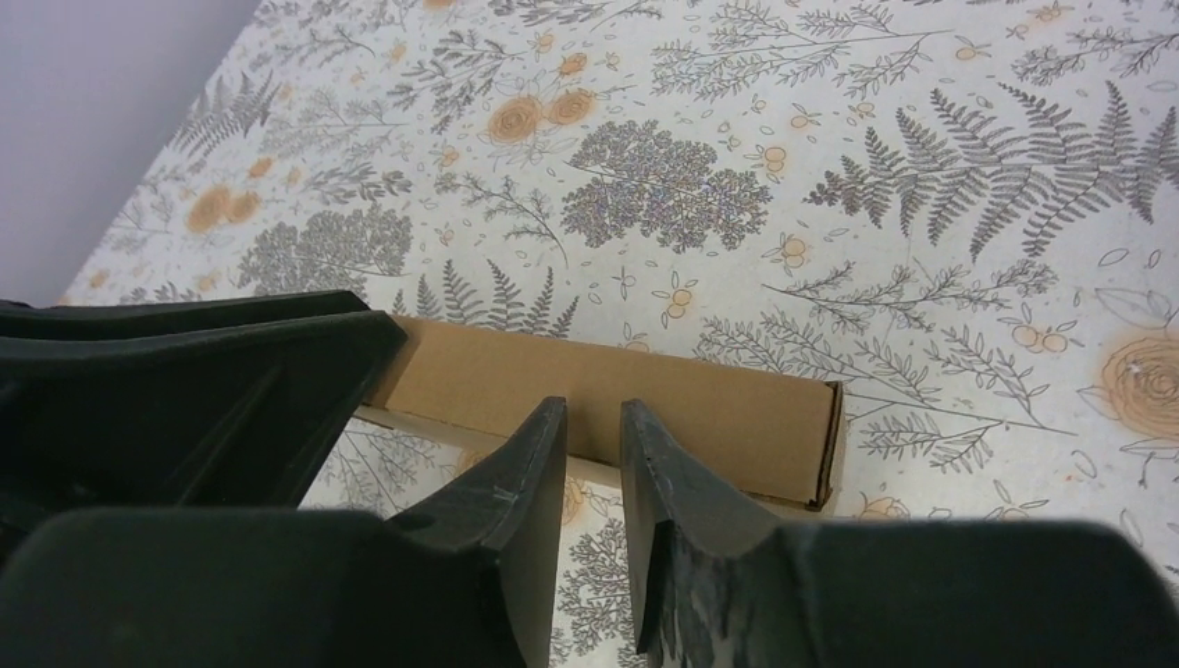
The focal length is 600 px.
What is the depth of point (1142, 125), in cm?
26.7
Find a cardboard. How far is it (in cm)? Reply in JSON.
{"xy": [755, 420], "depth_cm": 14.4}
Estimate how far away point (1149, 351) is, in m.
0.233
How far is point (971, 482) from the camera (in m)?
0.236
